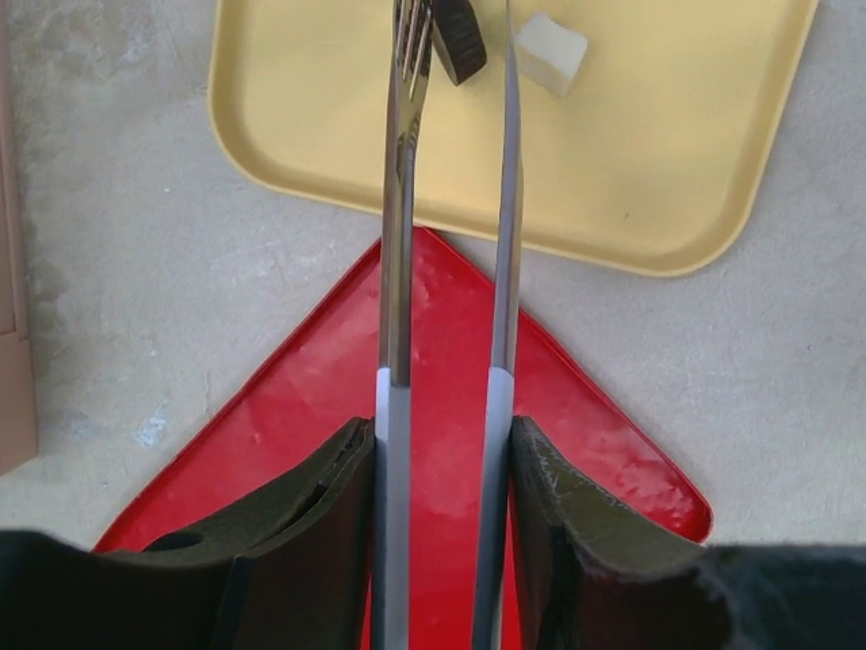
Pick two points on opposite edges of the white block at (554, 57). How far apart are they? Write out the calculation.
Real size ~ 2.7 cm
Endpoints: (514, 33), (578, 71)
Size in pixels = sqrt((578 - 514)**2 + (71 - 33)**2) = 74 px
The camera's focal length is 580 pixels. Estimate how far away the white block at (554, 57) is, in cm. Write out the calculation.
Distance from the camera = focal length * real size / size in pixels = 580 * 2.7 / 74 = 21.2 cm
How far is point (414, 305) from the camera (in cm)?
25.8
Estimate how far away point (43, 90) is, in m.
0.25
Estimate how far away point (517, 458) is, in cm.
11.8
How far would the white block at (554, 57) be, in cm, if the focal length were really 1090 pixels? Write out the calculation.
Distance from the camera = focal length * real size / size in pixels = 1090 * 2.7 / 74 = 39.8 cm
